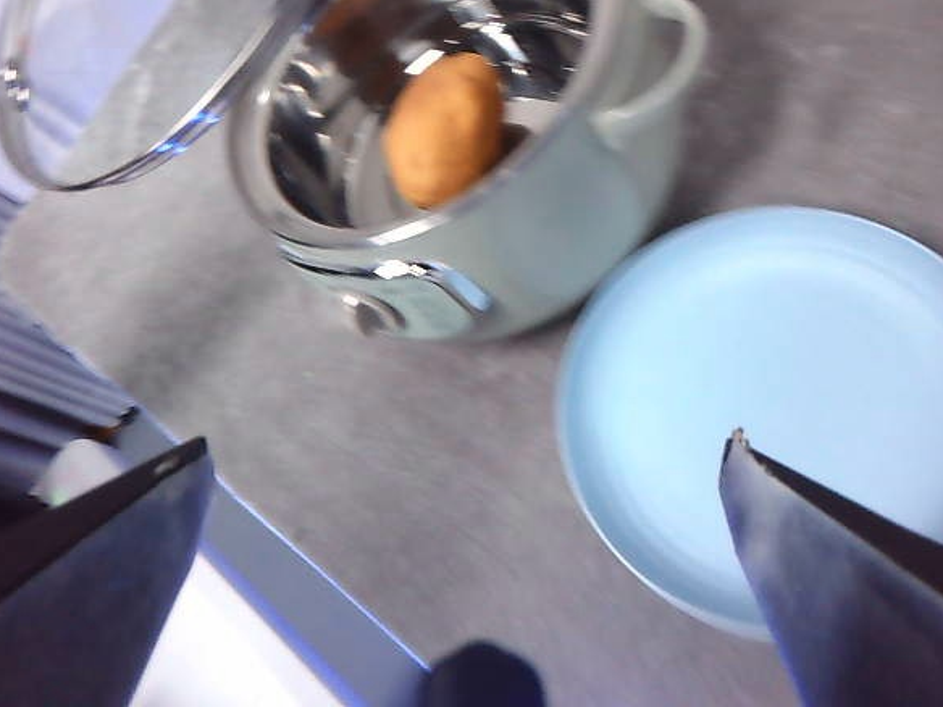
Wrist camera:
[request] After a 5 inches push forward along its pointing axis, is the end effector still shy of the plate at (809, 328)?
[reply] Yep.
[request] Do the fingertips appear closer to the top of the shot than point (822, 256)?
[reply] Nope.
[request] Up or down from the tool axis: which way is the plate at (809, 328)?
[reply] Down.
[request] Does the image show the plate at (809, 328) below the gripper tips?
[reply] Nope.
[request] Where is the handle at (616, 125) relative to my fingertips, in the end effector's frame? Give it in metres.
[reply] Right by 0.065 metres, up by 0.035 metres and forward by 0.216 metres.
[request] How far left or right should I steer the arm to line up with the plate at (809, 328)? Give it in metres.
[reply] Right by 0.169 metres.
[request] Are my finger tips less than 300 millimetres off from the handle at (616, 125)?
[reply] Yep.
